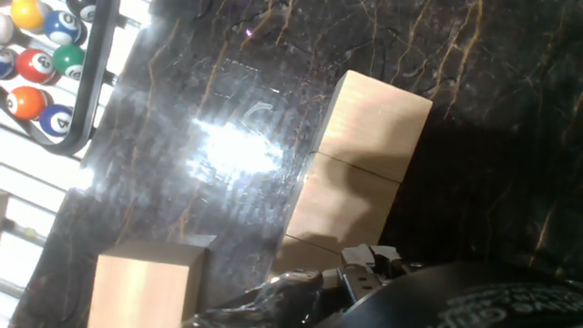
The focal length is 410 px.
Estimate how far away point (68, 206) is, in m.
0.322
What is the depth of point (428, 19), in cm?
33.2
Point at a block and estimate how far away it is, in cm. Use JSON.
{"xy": [148, 272], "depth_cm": 26.7}
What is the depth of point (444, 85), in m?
0.333
